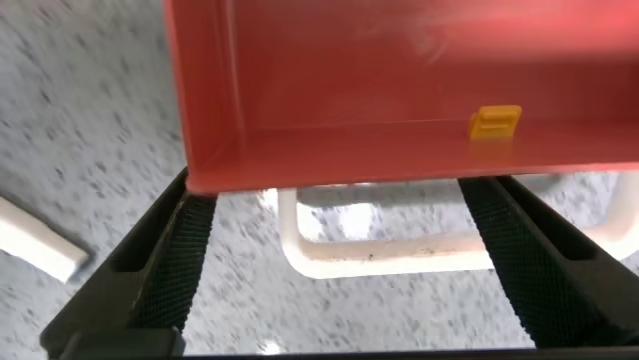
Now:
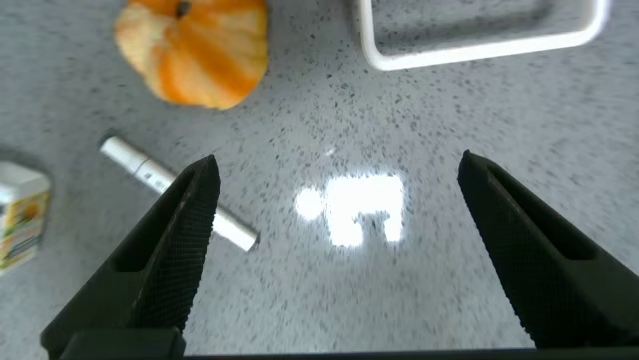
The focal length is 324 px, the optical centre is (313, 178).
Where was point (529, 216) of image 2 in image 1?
on the gripper
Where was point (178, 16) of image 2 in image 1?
out of view
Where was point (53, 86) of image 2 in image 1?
out of view
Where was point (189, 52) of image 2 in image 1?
out of view
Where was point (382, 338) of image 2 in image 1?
out of view
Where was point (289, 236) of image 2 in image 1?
hidden
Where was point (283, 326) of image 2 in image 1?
out of view
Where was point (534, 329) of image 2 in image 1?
on the gripper
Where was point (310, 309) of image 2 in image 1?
out of view
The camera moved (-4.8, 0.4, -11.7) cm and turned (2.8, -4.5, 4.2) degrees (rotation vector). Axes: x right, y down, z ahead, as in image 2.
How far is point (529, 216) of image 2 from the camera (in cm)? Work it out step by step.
Same point in image 1: it moves with the camera, so can't triangulate
Estimated depth ~ 8.9 cm
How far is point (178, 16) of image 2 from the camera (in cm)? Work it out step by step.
Same point in image 1: out of view, so can't triangulate
Estimated depth ~ 22.7 cm
